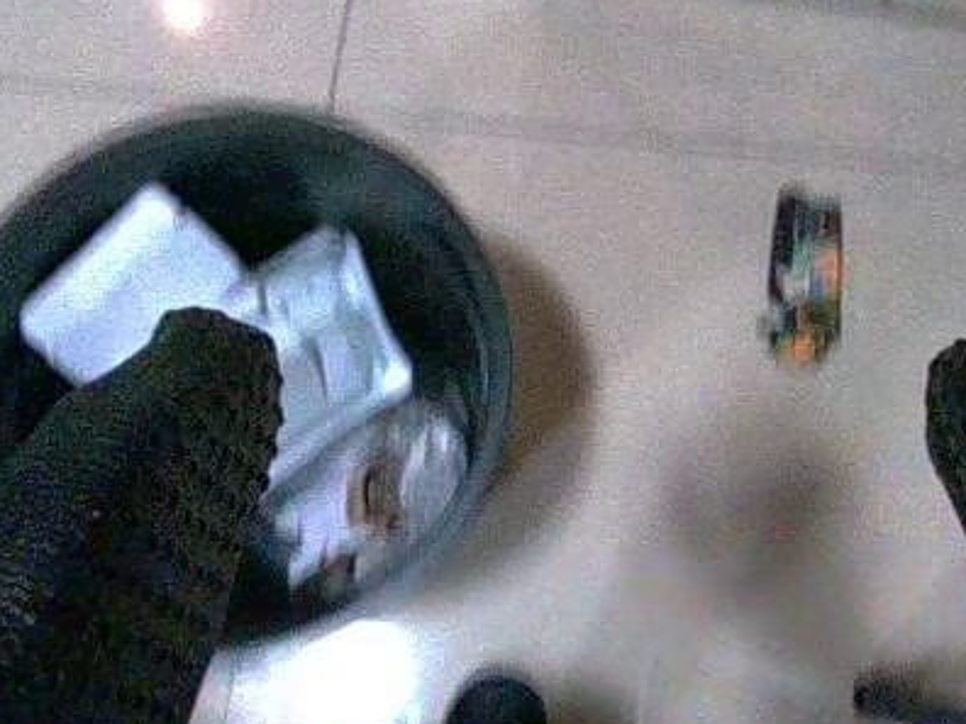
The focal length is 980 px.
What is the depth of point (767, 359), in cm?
66.6
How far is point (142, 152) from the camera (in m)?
0.468
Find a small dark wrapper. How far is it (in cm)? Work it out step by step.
Location: (803, 274)
Edge pixels: (802, 191), (802, 364)
Apparent size = 364 - 191 = 173 px
Physical size ≈ 12.1 cm
Distance = focal length × physical size / apparent size = 980 × 12.1 / 173 = 68.5 cm
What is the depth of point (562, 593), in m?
0.626
